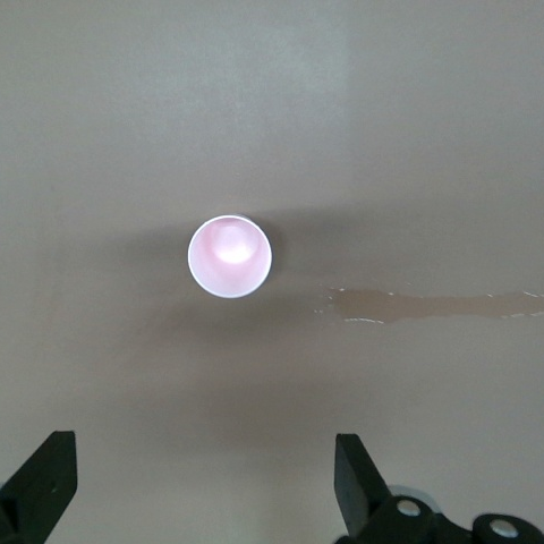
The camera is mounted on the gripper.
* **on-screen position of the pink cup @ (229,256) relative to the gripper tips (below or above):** above
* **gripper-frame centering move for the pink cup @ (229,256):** right 0.003 m, up 0.057 m
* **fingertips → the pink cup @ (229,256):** 0.313 m
